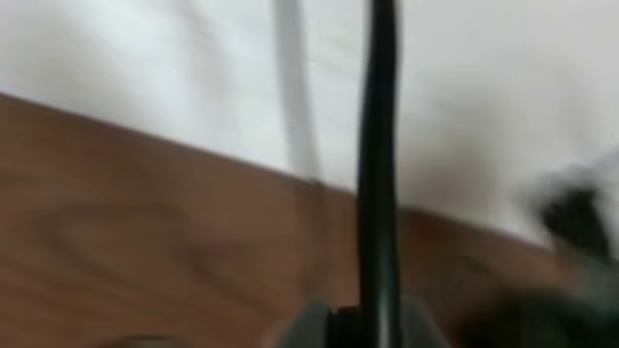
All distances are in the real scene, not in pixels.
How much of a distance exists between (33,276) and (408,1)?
1.046ft

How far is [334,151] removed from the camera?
583mm

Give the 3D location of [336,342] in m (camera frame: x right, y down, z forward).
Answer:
(0.004, 0.021, 0.083)

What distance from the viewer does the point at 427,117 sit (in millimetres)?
544

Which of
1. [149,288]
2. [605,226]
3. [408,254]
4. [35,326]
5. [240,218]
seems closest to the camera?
[605,226]

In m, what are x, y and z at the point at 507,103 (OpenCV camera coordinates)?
(0.165, -0.058, 0.527)

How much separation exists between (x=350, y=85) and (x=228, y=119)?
110mm

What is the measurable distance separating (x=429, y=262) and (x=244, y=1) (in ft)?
1.047

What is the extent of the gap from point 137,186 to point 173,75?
3.78 inches

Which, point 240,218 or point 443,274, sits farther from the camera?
point 443,274

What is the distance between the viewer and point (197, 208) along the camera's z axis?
1.819ft

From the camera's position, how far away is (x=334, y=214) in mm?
614

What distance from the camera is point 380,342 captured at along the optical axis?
0.079m

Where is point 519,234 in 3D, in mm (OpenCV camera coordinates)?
(227, 64, 697)

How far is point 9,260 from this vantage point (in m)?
0.467

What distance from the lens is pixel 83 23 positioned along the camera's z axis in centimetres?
46.8

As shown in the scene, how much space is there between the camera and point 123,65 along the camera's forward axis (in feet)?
1.642

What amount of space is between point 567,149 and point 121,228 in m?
0.385

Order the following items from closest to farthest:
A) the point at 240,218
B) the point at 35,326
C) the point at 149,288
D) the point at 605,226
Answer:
1. the point at 605,226
2. the point at 35,326
3. the point at 149,288
4. the point at 240,218

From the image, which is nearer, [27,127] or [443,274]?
[27,127]

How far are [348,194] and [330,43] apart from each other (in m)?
0.198

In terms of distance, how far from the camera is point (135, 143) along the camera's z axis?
559 millimetres

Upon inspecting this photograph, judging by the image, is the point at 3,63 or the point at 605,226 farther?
the point at 3,63
